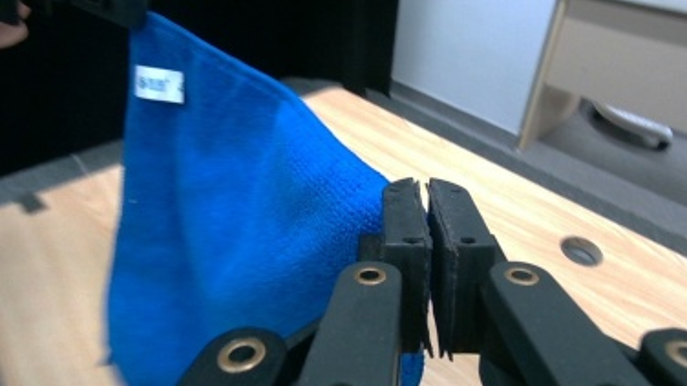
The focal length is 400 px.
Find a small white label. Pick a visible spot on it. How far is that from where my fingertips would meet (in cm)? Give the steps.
Where the fingertips would meet: at (417, 209), depth ~ 11.2 cm
Small white label: at (158, 81), depth ~ 22.5 cm
Ahead = object depth - fingertip depth = 22.5 - 11.2 = 11.3 cm
Right of the fingertips ~ -13.9 cm
Down from the fingertips ~ -6.6 cm
Straight-line distance = sqrt(ahead**2 + right**2 + down**2) = sqrt(11.3**2 + (-13.9)**2 + (-6.6)**2) = 19.1 cm
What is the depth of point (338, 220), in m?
0.111
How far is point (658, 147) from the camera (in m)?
1.843
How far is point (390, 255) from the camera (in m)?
0.076
